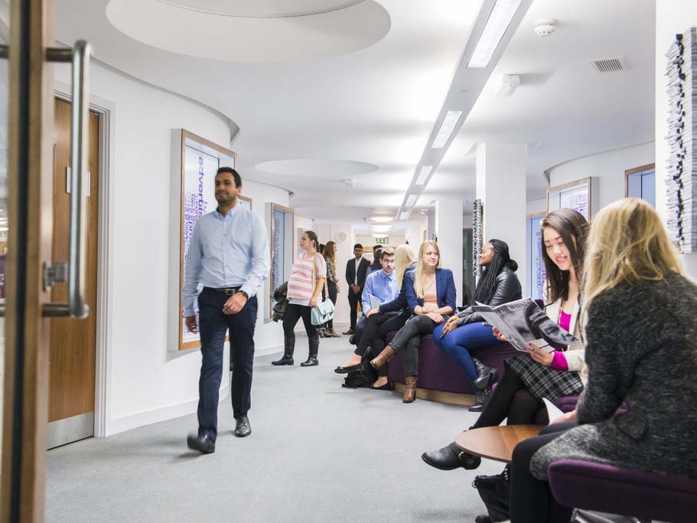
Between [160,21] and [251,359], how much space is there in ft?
7.20

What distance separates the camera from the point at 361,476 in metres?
3.03

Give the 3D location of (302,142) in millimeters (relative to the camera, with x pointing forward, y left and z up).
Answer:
(6804, 517, 1334)

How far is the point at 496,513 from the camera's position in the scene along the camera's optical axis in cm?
236

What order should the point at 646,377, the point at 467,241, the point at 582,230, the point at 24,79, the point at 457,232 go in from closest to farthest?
the point at 24,79 < the point at 646,377 < the point at 582,230 < the point at 457,232 < the point at 467,241

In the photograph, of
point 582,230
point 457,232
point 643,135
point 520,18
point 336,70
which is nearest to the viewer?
point 582,230

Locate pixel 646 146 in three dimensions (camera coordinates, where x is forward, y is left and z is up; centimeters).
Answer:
(717, -350, 135)

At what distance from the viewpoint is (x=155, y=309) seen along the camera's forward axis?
4393 millimetres

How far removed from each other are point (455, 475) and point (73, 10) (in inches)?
124

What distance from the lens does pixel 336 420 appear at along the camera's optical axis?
14.0 feet

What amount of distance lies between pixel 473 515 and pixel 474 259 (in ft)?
19.6

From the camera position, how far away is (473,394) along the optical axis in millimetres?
4851

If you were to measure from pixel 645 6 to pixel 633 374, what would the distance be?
268 centimetres

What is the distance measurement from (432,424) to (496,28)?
101 inches

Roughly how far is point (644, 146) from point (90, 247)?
6.25 metres

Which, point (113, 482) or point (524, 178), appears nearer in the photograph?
point (113, 482)

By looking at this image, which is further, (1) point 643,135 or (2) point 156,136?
(1) point 643,135

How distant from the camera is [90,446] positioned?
360 centimetres

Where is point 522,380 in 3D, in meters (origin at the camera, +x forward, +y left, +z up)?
(2.49, -0.71, -0.48)

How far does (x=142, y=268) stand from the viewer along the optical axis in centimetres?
427

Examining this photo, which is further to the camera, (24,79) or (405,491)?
(405,491)

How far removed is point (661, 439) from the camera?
1458mm

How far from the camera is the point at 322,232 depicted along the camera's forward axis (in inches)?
679
